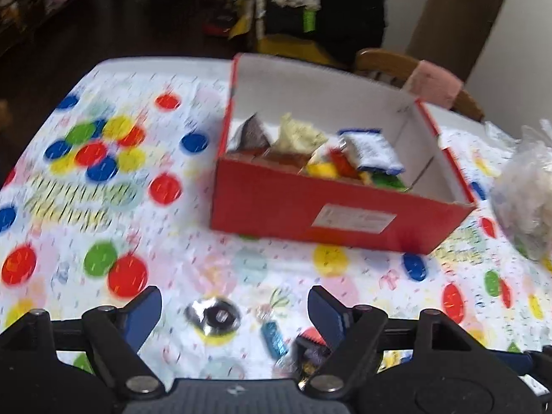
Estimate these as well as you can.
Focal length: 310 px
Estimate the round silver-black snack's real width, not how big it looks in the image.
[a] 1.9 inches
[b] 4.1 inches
a
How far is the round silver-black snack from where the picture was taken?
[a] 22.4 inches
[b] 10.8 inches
b
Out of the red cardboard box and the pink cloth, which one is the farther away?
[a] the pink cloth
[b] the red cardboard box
a
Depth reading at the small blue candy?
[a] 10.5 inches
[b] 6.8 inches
a
